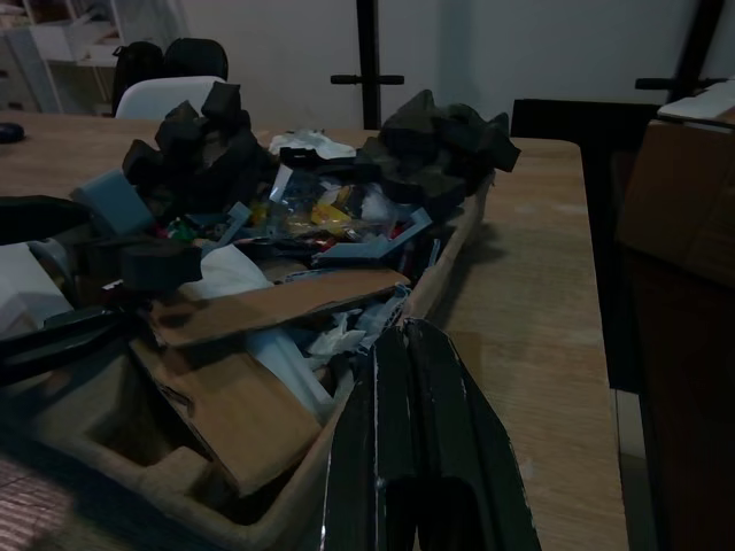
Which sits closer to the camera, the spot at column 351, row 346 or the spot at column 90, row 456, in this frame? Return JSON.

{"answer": "spot at column 90, row 456"}

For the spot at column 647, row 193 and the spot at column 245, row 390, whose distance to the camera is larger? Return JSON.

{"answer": "spot at column 647, row 193"}

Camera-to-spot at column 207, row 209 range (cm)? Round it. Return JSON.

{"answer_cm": 32}

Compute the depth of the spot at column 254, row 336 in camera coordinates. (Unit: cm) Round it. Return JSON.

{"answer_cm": 19}

